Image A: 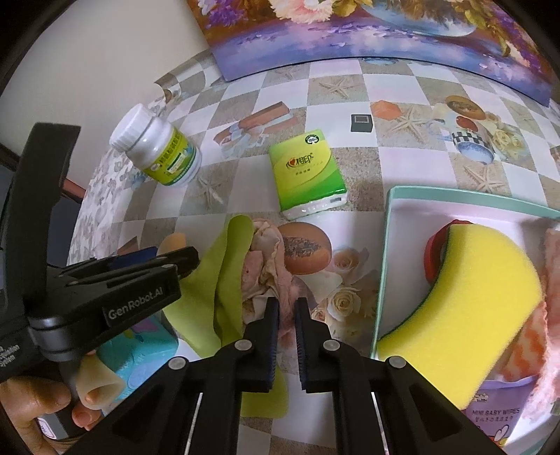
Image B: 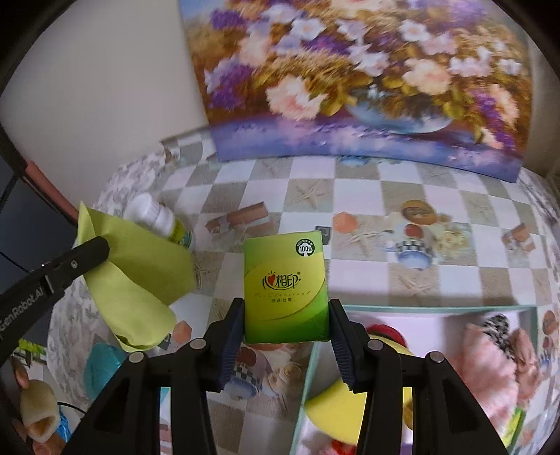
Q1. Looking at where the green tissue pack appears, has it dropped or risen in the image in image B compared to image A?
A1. dropped

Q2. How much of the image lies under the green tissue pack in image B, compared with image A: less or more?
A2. less

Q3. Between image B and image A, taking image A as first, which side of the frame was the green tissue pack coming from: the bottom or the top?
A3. the top

